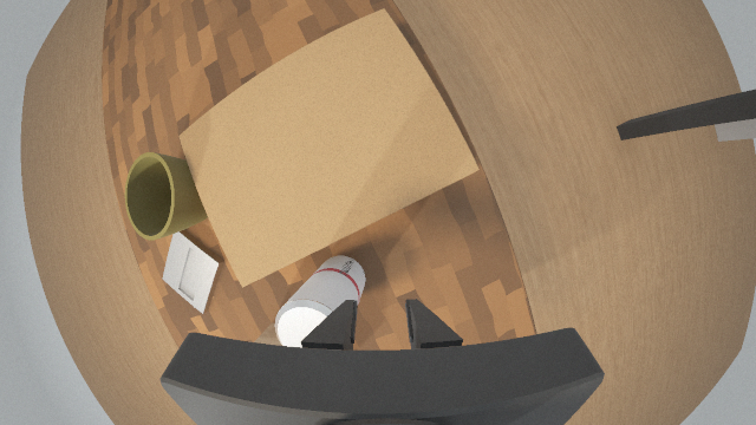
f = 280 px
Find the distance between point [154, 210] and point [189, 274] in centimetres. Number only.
10.0
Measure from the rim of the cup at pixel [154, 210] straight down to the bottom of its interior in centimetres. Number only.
7.9
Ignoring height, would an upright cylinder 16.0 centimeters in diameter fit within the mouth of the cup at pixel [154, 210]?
Nope
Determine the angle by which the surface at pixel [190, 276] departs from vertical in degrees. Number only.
89
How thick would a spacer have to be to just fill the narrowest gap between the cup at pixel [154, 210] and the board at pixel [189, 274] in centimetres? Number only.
1.1
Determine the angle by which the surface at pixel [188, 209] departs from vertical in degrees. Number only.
5
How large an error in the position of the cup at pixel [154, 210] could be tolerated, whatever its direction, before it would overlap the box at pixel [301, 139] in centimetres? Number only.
0.6
